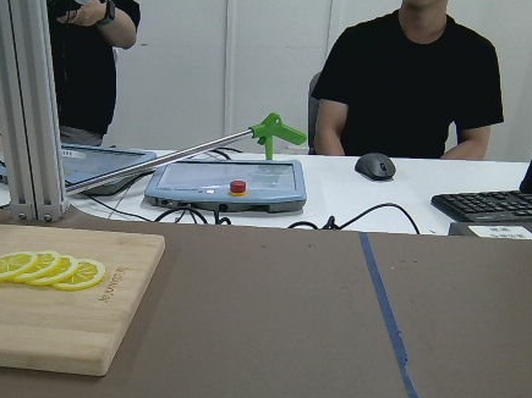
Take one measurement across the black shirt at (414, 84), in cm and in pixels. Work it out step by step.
Actual size ~ 50.5 cm
Edges: (317, 84), (499, 84)
Size in pixels = 499 - 317 = 182 px
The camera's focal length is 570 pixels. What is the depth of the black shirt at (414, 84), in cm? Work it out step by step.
Distance = focal length * actual size / size in pixels = 570 * 50.5 / 182 = 158.2 cm
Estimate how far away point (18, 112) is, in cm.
64.0
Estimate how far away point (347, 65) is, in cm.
163.2
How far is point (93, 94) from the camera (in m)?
1.597
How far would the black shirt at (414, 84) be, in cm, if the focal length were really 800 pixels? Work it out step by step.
Distance = focal length * actual size / size in pixels = 800 * 50.5 / 182 = 222.0 cm
